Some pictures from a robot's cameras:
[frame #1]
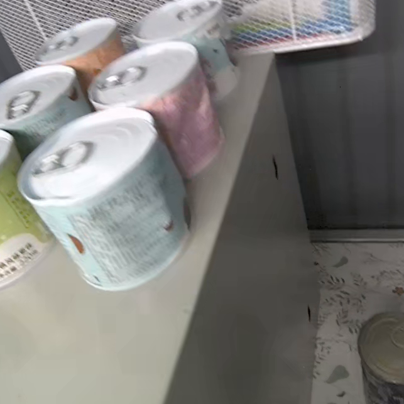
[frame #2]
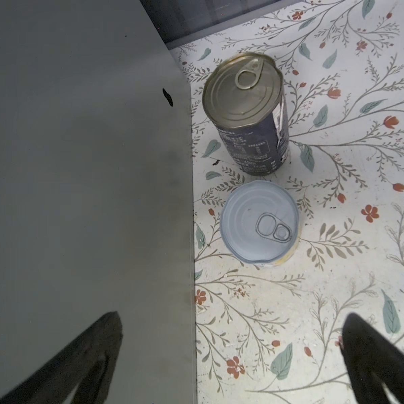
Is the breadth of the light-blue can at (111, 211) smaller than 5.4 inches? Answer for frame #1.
Yes

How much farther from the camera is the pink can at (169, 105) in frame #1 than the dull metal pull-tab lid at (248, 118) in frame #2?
2.4 inches

